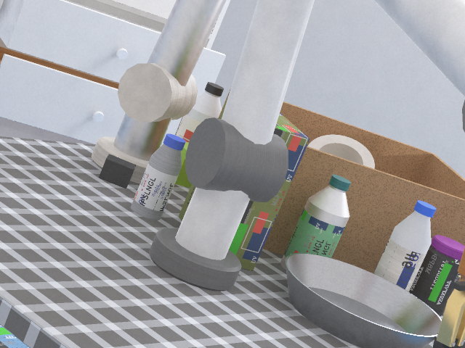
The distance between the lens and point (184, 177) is 2.25m.
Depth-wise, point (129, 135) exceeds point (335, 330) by 0.32m.
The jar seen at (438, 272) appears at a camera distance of 2.08m.
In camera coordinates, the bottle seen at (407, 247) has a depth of 2.03m.
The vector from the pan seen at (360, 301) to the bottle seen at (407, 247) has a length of 0.10m.
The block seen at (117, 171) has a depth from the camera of 2.10m.
